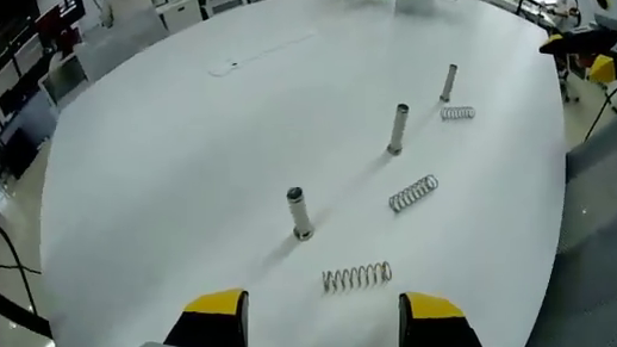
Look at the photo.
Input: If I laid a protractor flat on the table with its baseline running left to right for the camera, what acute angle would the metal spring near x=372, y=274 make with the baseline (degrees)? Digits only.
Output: 5
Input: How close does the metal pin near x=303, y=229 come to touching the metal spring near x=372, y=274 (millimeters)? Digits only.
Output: 33
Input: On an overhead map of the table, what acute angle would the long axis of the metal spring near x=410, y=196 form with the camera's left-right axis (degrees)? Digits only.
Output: 27
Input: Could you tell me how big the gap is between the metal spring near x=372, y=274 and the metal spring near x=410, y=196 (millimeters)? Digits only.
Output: 49
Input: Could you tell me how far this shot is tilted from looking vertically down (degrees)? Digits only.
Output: 40
